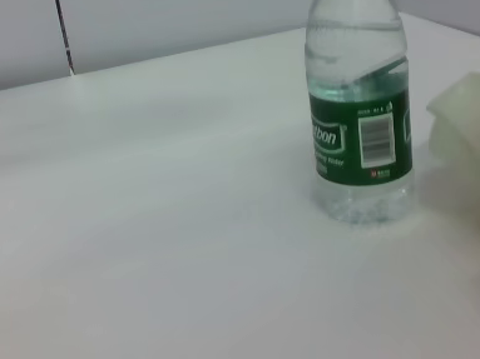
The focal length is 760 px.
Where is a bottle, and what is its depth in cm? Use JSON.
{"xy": [357, 66], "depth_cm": 42.1}
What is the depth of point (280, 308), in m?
0.394
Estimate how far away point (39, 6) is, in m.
0.837
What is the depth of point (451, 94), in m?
0.504
